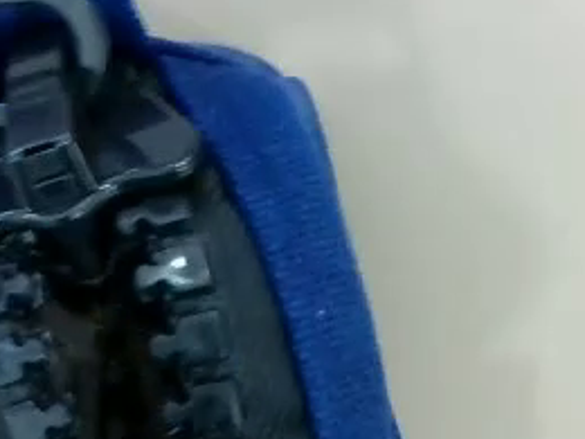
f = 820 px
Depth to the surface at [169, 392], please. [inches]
About 3.6 inches
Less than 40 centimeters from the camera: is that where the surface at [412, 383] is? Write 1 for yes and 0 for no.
1
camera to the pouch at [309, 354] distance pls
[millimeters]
About 94 millimeters
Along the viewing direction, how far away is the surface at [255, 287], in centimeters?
About 9.4 centimeters
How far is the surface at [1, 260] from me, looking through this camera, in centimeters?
About 9.3 centimeters
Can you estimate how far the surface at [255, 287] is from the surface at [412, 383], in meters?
About 0.107 meters
